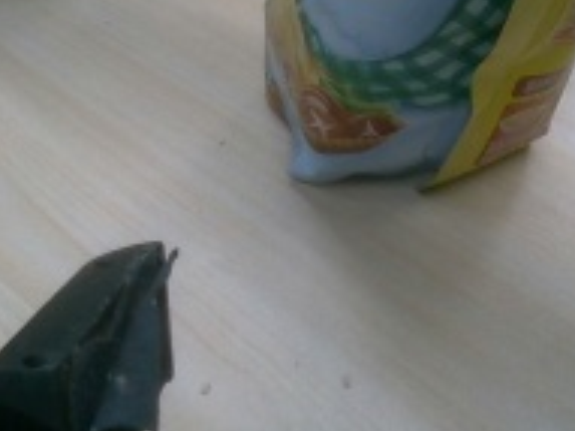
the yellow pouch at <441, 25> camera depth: 0.13 metres.
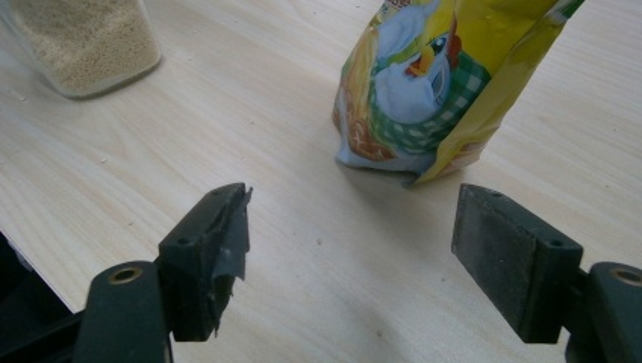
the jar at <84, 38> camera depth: 0.18 metres.
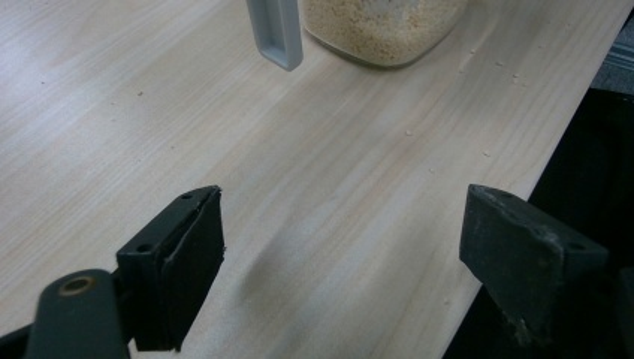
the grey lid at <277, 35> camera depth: 0.13 metres.
